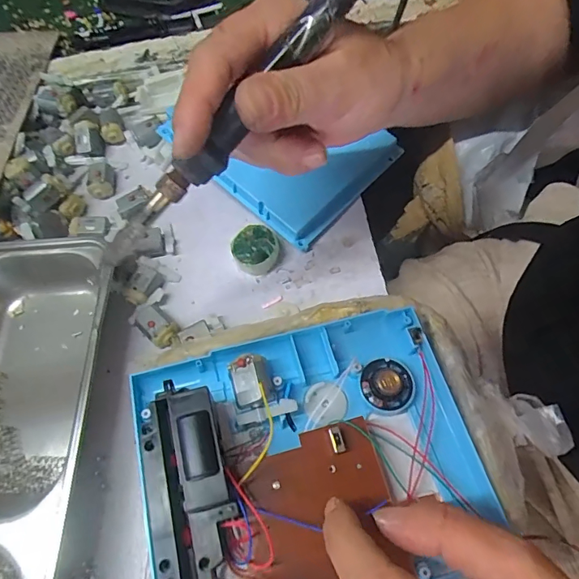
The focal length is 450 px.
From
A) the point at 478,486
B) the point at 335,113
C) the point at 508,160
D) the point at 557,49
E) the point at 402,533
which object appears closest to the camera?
the point at 402,533

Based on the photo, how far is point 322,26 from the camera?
0.187 metres

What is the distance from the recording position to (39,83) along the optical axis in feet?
1.297

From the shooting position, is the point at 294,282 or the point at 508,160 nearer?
the point at 294,282

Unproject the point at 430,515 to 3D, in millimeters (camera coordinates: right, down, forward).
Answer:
(56, 90, 182)

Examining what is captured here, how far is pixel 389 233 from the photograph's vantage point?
76.9 cm

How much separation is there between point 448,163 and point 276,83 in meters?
0.540

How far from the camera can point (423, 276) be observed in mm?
386

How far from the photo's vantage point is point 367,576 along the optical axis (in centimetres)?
15.8

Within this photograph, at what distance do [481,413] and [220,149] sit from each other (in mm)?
186

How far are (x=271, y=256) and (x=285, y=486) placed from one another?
15.5 cm

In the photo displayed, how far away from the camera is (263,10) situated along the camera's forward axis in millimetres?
436

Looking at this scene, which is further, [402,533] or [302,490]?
[302,490]

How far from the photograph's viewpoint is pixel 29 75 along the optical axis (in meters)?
0.404

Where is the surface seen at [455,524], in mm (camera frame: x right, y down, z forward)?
(65, 91, 178)

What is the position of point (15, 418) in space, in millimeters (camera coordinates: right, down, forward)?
(-177, 83, 295)

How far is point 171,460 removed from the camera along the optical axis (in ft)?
0.710

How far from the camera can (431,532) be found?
0.583 feet

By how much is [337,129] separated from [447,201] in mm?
484

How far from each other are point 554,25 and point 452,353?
0.229 meters

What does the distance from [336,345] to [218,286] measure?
109 mm

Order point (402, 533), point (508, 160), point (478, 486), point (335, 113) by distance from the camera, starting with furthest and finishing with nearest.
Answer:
point (508, 160) → point (478, 486) → point (335, 113) → point (402, 533)

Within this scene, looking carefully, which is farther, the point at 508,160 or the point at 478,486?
the point at 508,160
